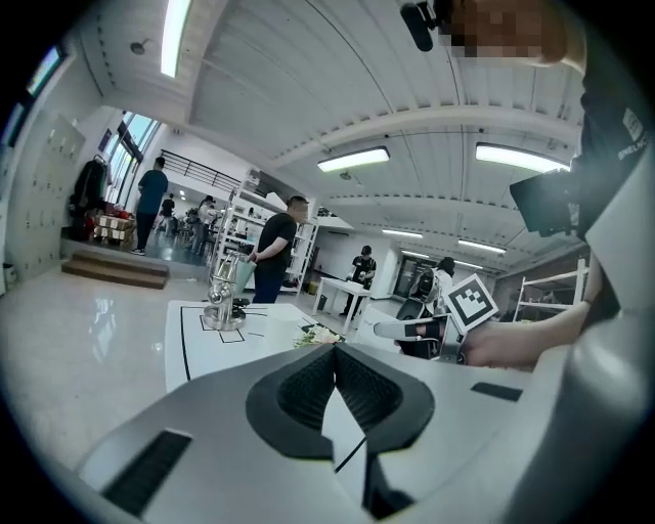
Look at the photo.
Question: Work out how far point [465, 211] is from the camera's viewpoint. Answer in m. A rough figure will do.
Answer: About 2.34 m from the camera.

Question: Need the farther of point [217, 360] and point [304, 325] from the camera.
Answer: Point [304, 325], I'd say.

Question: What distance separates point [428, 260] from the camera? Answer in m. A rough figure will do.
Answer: It's about 4.68 m away.

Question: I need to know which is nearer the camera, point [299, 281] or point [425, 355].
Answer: Point [425, 355] is closer.

